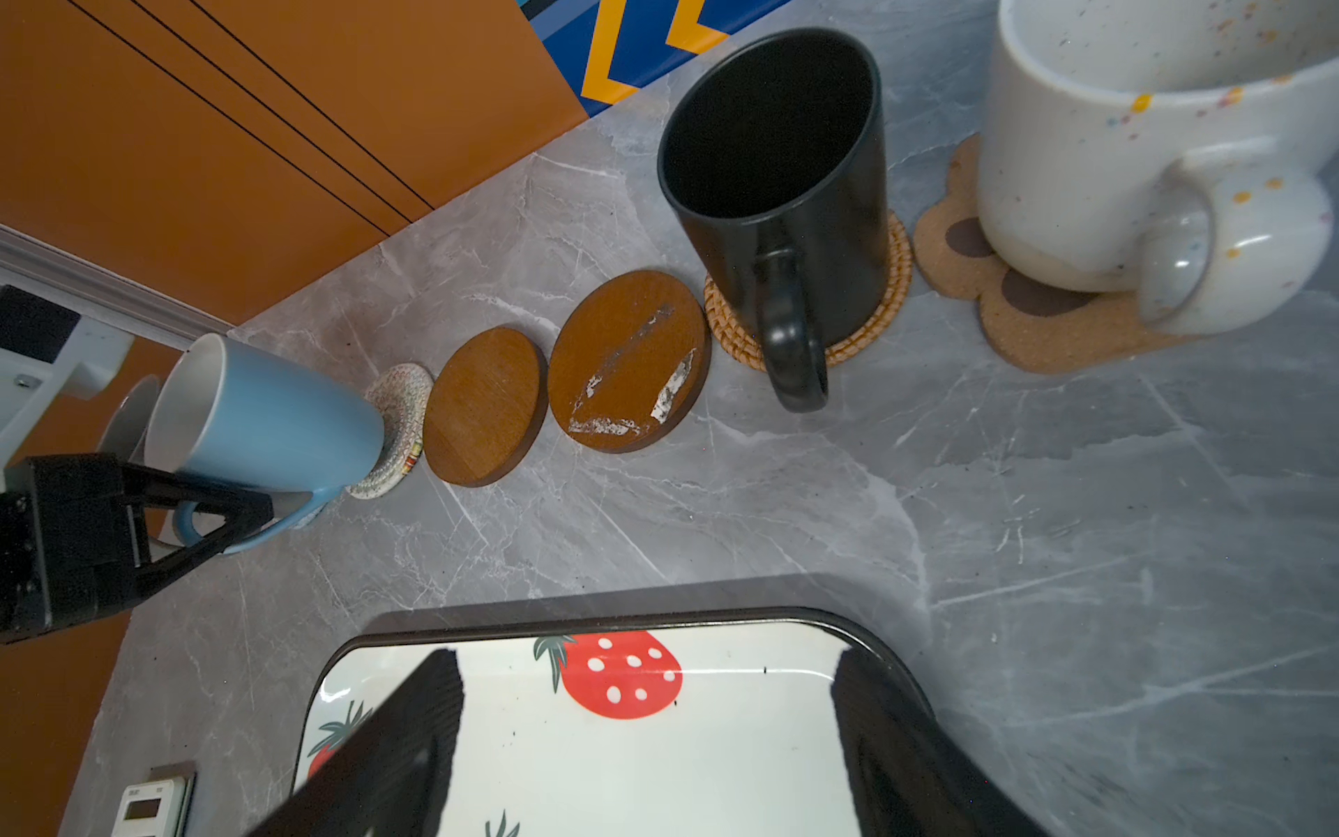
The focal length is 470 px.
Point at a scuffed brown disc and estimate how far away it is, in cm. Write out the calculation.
Position in the image: (628, 360)
Opposite edges: (577, 441), (683, 282)
Size in the image = sqrt((683 - 577)^2 + (441 - 282)^2) = 191 px
Physical size ≈ 10.8 cm
Depth = focal length * physical size / size in the image = 470 * 10.8 / 191 = 26.6 cm
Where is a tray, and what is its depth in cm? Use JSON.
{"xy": [754, 724], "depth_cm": 19.4}
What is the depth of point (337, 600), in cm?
34.7
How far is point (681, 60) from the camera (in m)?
0.395
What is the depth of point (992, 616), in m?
0.173
